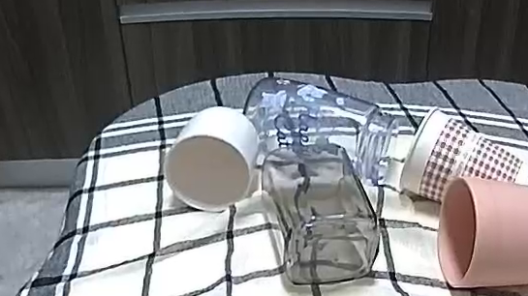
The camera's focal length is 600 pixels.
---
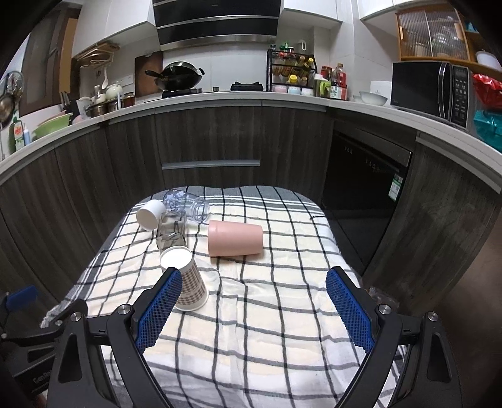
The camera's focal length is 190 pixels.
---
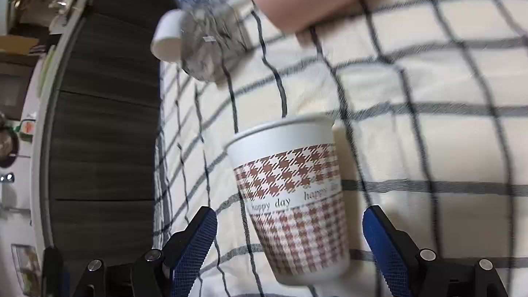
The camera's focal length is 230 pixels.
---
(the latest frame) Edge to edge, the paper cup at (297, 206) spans 6 centimetres.
